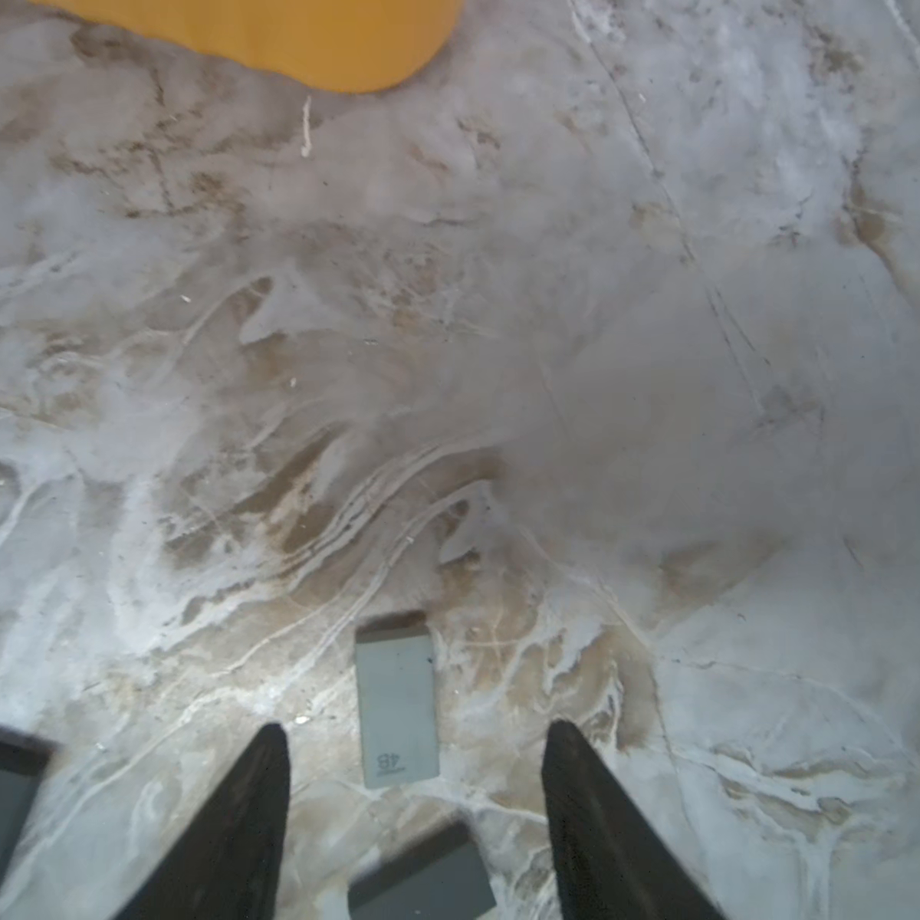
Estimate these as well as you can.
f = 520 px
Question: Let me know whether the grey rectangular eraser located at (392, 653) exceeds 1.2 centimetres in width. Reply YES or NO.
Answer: YES

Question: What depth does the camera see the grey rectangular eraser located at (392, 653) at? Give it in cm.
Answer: around 16.5 centimetres

